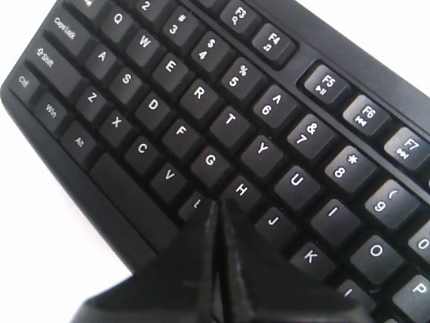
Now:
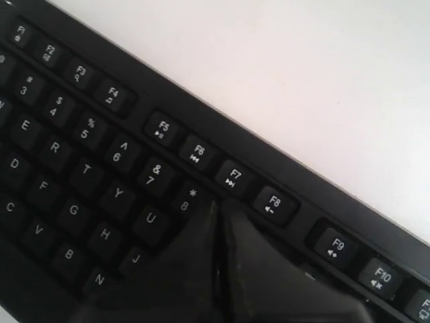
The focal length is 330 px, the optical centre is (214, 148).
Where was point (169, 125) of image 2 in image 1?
[335, 81]
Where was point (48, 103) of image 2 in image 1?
[198, 45]
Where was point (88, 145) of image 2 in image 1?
[236, 93]
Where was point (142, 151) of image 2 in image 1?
[297, 106]
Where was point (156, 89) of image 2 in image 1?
[321, 40]
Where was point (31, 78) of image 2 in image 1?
[183, 17]
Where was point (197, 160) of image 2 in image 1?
[364, 124]
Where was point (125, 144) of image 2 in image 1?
[279, 97]
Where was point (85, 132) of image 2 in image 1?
[234, 79]
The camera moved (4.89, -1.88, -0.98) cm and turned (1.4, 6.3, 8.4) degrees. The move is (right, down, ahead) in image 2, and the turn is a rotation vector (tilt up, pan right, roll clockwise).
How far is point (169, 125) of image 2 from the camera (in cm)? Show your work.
Match in image 1: (335, 81)
Lens distortion: small
Corrected for the turn = (335, 81) rotated by (-1.4, -6.3, -8.4) degrees = (285, 78)
Disparity in x = 285 - 169 = 116 px
Pixels from centre = 285 - 214 = 71 px
Depth = (focal length * move right - pixels from centre * move ahead) / disparity = (330 * 4.89 - 71 * (-0.98)) / 116 = (1613.7 - (-69.58)) / 116 = 1683.28 / 116 = 14.5 cm
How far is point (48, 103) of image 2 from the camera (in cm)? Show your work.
Match in image 1: (198, 45)
Lens distortion: small
Corrected for the turn = (198, 45) rotated by (-1.4, -6.3, -8.4) degrees = (147, 59)
Disparity in x = 147 - 48 = 99 px
Pixels from centre = 147 - 214 = -67 px
Depth = (focal length * move right - pixels from centre * move ahead) / disparity = (330 * 4.89 - (-67) * (-0.98)) / 99 = (1613.7 - 65.66) / 99 = 1548.04 / 99 = 15.6 cm
